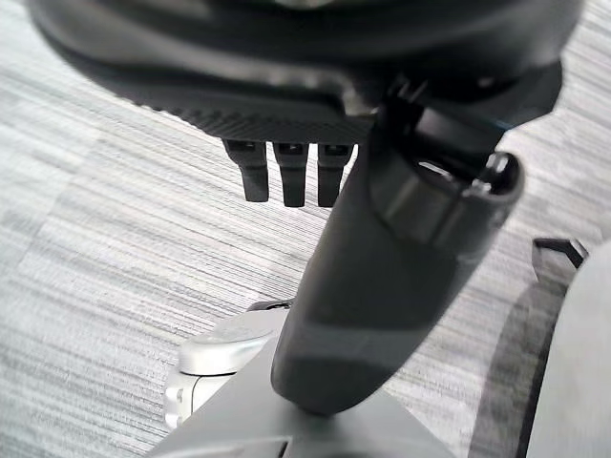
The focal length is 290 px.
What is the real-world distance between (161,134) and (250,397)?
22.19 inches

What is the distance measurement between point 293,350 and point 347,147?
75mm

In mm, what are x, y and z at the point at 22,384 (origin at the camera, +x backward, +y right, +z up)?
(-437, -458, -222)

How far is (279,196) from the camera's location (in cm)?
54.5

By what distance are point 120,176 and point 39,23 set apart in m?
0.566

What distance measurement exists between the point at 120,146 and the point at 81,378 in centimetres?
39.3

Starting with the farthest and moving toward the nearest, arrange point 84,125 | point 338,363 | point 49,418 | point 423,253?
point 84,125 → point 49,418 → point 338,363 → point 423,253

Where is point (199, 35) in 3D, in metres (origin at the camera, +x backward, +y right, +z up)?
(-0.045, -0.019, 0.032)

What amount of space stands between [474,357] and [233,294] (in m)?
0.452

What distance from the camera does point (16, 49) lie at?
0.538 metres

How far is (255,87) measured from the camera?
52mm

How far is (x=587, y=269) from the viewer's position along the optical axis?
1.524 ft

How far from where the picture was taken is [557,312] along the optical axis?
1.867 ft

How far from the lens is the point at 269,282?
1.678 feet

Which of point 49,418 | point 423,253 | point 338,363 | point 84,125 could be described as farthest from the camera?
point 84,125

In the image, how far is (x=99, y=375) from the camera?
452mm

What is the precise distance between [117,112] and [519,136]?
0.816 metres

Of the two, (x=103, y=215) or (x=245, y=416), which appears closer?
(x=245, y=416)

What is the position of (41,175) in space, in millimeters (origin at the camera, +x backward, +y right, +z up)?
(-499, -482, 113)

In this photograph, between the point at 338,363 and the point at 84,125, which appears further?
the point at 84,125

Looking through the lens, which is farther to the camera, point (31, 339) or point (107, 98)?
point (107, 98)

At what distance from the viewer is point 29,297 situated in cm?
46.1

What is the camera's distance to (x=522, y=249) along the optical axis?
0.586 metres
